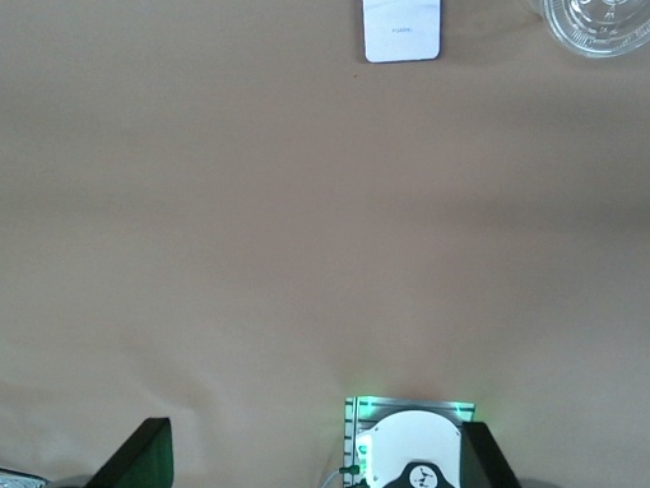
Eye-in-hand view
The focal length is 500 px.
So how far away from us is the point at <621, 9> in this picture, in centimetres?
Somewhere near 33.7 centimetres.
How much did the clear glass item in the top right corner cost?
Can't tell from the photo.
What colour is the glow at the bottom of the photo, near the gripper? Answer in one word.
Green
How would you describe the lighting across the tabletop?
The lighting is dim and uneven, with soft shadows on the surface.
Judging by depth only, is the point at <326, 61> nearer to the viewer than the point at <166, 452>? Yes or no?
no
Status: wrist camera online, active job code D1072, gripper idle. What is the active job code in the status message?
D1072
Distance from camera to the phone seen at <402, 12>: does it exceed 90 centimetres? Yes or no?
no
